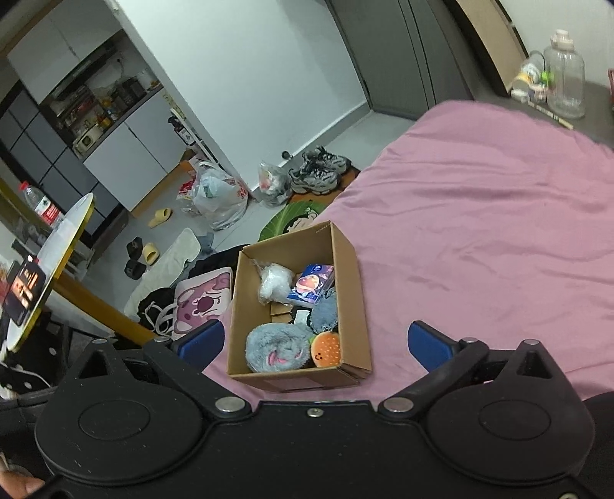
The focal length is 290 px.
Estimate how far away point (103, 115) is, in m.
1.73
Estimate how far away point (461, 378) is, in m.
0.07
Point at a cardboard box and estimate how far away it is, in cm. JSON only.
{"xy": [321, 243], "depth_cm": 40.9}
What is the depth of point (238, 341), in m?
0.35
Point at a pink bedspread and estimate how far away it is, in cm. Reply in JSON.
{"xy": [478, 226], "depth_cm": 37.6}
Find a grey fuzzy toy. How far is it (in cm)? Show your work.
Pixel: (276, 347)
Opposite edges: (245, 347), (310, 347)
Span in pixels = 310 - 245 = 65 px
Physical span ≈ 8.0 cm
Depth = focal length · physical span / span in pixels = 290 · 8.0 / 65 = 35.7 cm
